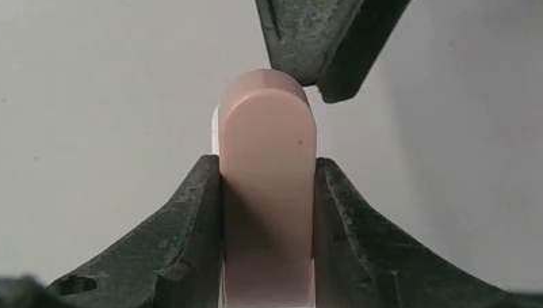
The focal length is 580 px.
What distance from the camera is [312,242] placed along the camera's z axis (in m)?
0.14

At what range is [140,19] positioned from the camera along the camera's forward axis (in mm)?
347

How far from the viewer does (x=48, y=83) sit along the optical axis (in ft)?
1.06

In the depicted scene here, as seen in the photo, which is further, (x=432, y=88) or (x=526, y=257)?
(x=432, y=88)

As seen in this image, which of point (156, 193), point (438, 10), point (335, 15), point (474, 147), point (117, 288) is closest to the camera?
point (117, 288)

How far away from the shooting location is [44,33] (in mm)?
330

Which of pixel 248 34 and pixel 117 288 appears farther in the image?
pixel 248 34

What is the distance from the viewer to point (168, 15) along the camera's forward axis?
1.155ft

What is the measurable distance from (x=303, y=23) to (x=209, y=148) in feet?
0.62

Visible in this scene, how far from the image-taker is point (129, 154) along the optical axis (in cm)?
32.0

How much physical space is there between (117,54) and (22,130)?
67 millimetres

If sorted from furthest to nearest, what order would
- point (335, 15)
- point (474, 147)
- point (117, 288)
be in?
point (474, 147) > point (335, 15) > point (117, 288)

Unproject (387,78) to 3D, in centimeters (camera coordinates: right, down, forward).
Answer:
(7.6, -5.0, 37.5)

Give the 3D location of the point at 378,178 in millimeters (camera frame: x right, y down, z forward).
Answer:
(64, 14, 350)

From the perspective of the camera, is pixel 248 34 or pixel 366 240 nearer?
pixel 366 240

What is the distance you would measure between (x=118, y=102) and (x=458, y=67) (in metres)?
0.23

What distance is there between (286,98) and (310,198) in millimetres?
24

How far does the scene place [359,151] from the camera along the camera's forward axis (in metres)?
0.35

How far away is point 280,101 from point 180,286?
57 mm

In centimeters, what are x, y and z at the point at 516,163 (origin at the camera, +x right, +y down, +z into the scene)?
(15.9, 0.6, 37.7)

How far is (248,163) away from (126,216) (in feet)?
0.64

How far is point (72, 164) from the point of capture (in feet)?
1.02

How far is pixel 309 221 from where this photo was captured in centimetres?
13.6
